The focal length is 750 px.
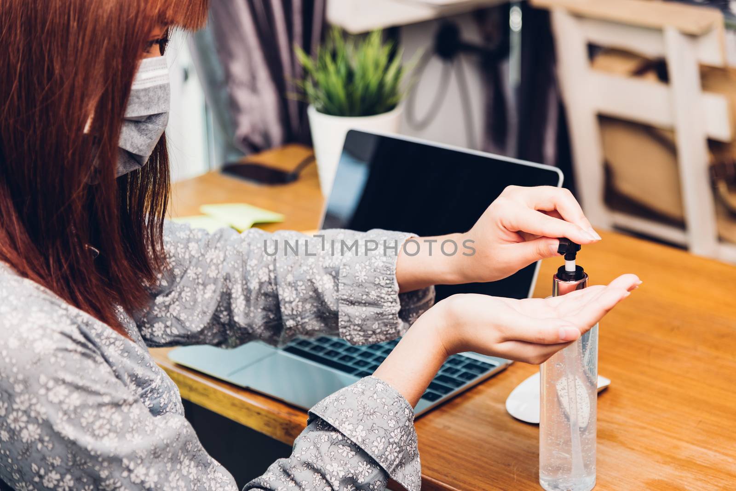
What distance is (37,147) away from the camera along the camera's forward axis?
1.93 ft

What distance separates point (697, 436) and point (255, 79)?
115 centimetres

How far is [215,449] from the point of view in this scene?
1.18 m

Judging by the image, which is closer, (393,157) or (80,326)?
(80,326)

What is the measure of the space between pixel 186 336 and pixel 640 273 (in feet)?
2.09

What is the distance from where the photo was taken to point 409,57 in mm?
1619

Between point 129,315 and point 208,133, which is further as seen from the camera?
point 208,133

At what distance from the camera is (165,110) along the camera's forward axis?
2.25 ft

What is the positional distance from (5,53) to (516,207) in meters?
0.46

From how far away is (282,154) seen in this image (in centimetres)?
161

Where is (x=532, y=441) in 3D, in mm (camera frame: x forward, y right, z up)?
(747, 163, -194)

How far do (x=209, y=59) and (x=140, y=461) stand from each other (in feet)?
3.75

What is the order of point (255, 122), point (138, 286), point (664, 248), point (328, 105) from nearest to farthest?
point (138, 286) < point (664, 248) < point (328, 105) < point (255, 122)

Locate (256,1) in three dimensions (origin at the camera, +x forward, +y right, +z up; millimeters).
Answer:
(1557, -230, 504)

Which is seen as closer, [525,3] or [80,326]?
[80,326]

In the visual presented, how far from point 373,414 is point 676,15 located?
0.89 m

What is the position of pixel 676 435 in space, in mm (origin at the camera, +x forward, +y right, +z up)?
(742, 304, -187)

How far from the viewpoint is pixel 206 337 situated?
86cm

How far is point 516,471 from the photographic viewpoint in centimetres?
71

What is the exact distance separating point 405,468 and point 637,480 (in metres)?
0.21

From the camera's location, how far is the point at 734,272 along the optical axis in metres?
1.05

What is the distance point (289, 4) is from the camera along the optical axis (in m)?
1.61

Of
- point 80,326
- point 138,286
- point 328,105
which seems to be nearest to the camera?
point 80,326
